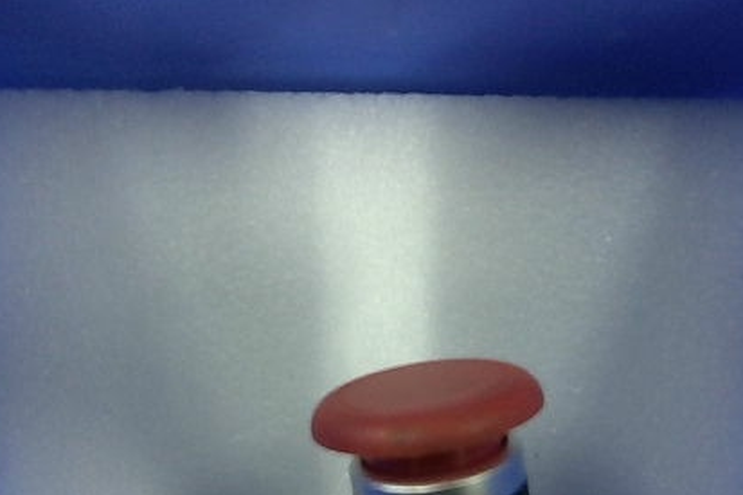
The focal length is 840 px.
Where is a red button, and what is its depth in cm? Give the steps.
Location: (425, 420)
Edge pixels: (315, 440), (542, 402)
Span in the image = √((542 − 315)² + (440 − 402)²) = 230 px
Real span ≈ 4.1 cm
Depth = focal length × real span / span in the image = 840 × 4.1 / 230 = 15.0 cm
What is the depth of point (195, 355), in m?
0.18
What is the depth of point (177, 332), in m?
0.18
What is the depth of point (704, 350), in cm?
18.8
